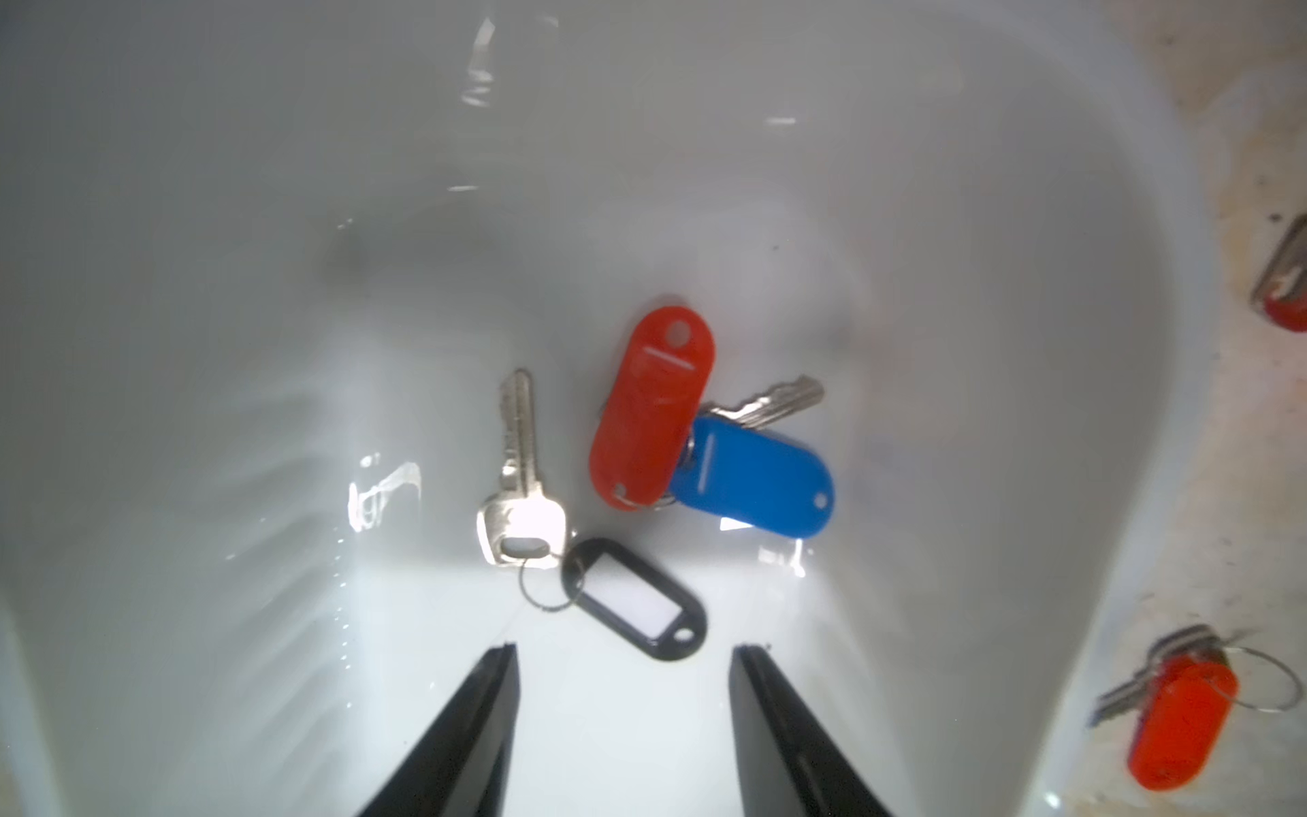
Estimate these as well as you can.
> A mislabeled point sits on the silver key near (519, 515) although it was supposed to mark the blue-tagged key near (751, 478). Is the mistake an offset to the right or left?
left
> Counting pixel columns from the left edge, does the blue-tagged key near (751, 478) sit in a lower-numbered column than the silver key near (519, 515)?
no
